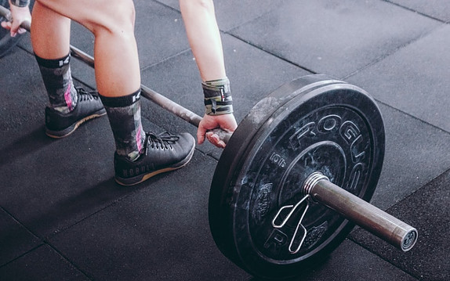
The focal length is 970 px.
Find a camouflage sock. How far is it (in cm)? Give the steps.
Pixel: (125, 124)
Edge pixels: (120, 96), (133, 160)
Size in pixels = √((133 - 120)² + (160 - 96)²) = 65 px
True size ≈ 17.8 cm
Distance from the camera = focal length × true size / size in pixels = 970 × 17.8 / 65 = 265.6 cm
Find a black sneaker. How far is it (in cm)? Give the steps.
Pixel: (155, 158)
Edge pixels: (115, 176), (194, 139)
Size in pixels = √((194 - 115)² + (176 - 139)²) = 87 px
True size ≈ 25.3 cm
Distance from the camera = focal length × true size / size in pixels = 970 × 25.3 / 87 = 282.1 cm
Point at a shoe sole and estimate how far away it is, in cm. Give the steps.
Pixel: (155, 172)
Edge pixels: (119, 184), (193, 154)
Size in pixels = √((193 - 119)² + (184 - 154)²) = 80 px
True size ≈ 22.9 cm
Distance from the camera = focal length × true size / size in pixels = 970 × 22.9 / 80 = 277.7 cm
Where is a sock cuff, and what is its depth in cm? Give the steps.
Pixel: (121, 99)
Edge pixels: (102, 102), (139, 97)
Size in pixels = √((139 - 102)² + (102 - 97)²) = 37 px
True size ≈ 10.1 cm
Distance from the camera = focal length × true size / size in pixels = 970 × 10.1 / 37 = 264.8 cm
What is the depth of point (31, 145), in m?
2.963
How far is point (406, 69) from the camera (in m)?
3.268
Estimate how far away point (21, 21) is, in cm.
294.2
